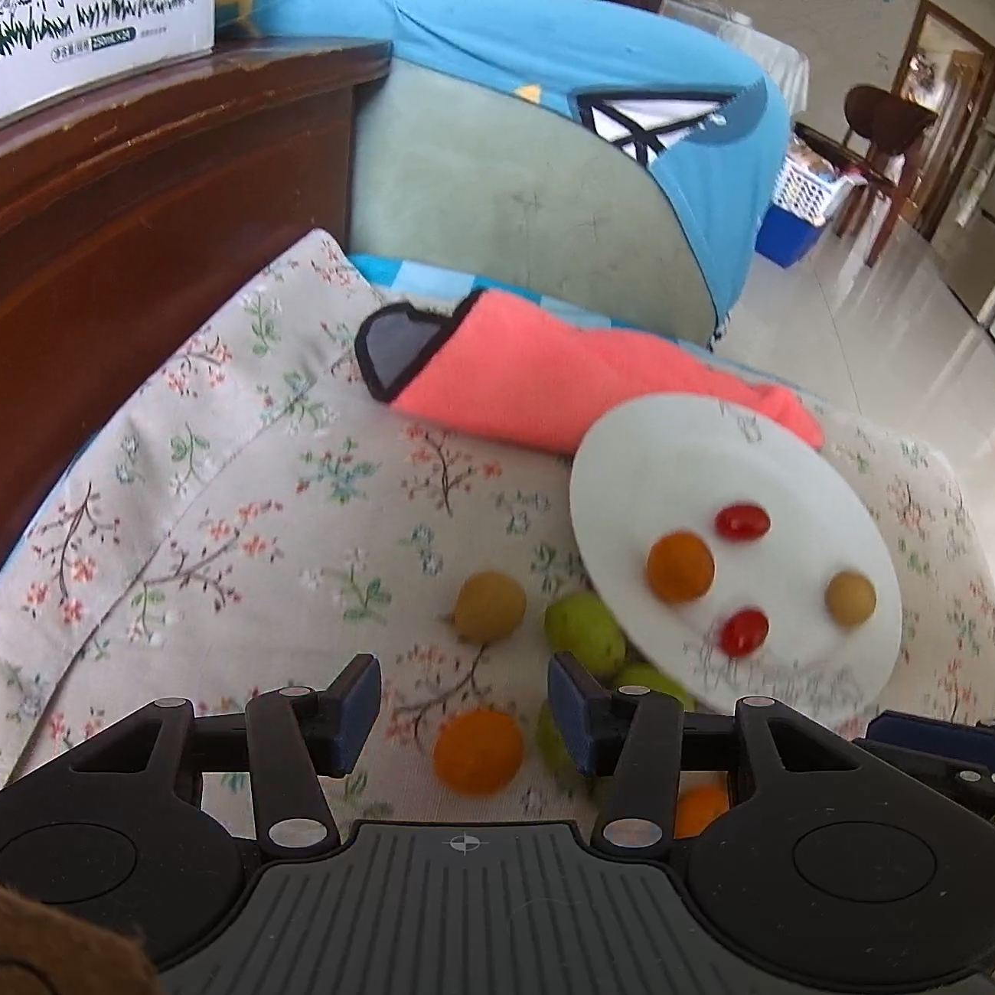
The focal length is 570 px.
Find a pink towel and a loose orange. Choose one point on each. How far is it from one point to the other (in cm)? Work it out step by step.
Pink towel: at (543, 376), depth ≈ 30.2 cm
Loose orange: at (478, 751), depth ≈ 17.7 cm
Offset across the image ≈ 16.0 cm
Depth offset = 30.2 − 17.7 = 12.5 cm
Total distance = √(offset across the image² + depth offset²) = √(16.0² + 12.5²) = 20.3 cm
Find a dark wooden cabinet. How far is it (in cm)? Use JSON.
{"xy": [45, 268], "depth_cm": 16.5}
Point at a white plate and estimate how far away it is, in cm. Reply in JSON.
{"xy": [681, 458], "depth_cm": 30.0}
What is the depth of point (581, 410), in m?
0.299
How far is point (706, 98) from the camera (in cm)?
27.3
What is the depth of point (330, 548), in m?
0.244
